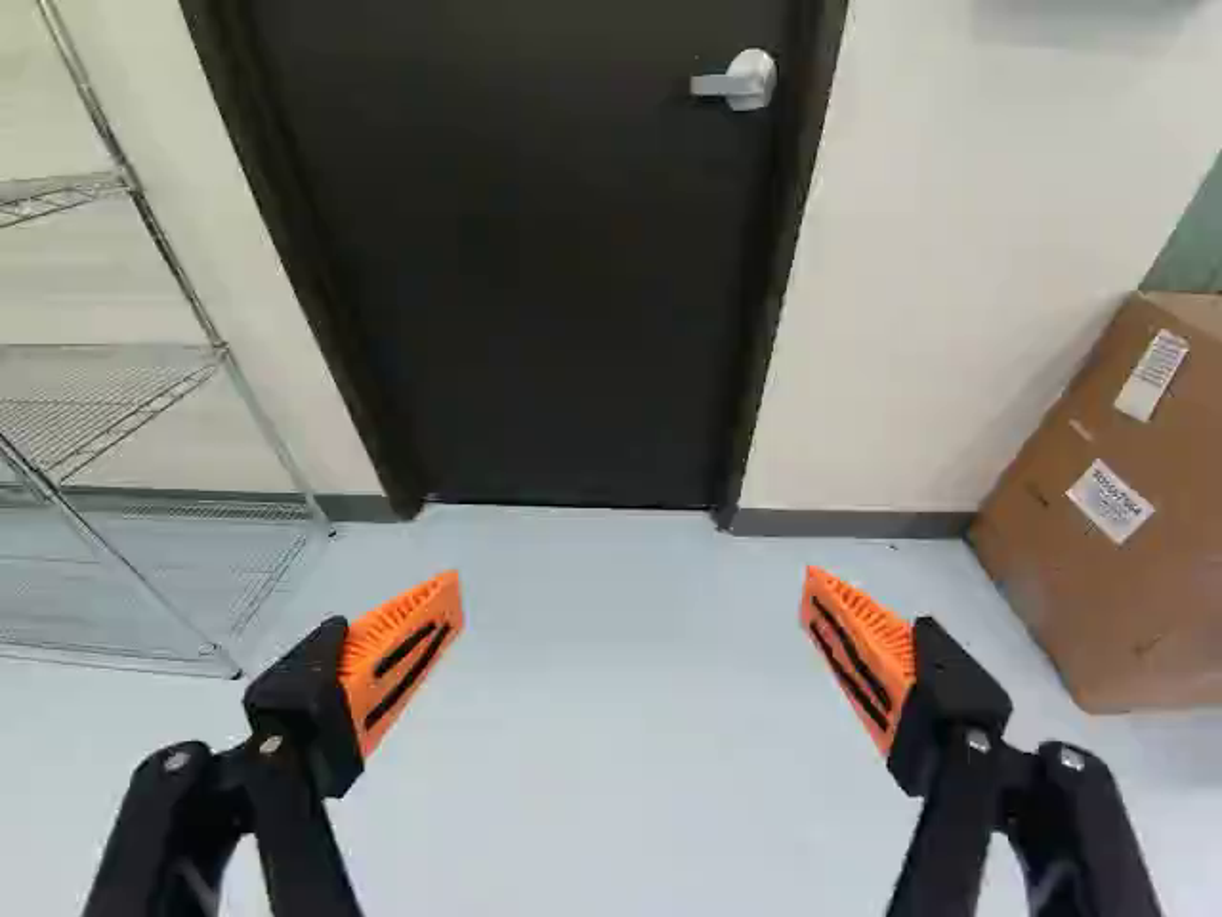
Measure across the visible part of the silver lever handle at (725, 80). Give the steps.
True size ≈ 14.4 cm
Edges: (690, 80), (776, 80)
Size in pixels = 776 - 690 = 86 px
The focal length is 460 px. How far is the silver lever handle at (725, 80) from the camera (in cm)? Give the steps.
Distance from the camera = focal length * true size / size in pixels = 460 * 14.4 / 86 = 77.0 cm
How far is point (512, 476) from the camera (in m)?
1.389
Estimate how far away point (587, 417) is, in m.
1.251
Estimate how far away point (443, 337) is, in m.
1.123
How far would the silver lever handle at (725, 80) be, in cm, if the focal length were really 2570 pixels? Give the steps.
Distance from the camera = focal length * true size / size in pixels = 2570 * 14.4 / 86 = 430.3 cm
